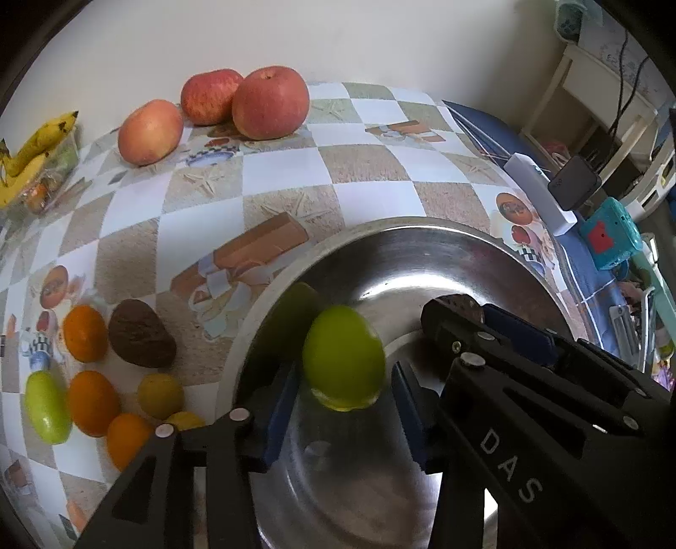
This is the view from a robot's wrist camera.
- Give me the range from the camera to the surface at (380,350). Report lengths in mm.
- 114 millimeters
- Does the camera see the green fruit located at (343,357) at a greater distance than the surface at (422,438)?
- yes
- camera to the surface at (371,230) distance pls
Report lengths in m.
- 0.137 meters
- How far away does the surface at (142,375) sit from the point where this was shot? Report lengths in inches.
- 4.6 inches
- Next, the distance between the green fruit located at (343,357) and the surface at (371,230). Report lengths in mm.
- 70 millimeters
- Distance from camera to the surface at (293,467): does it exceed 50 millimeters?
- yes
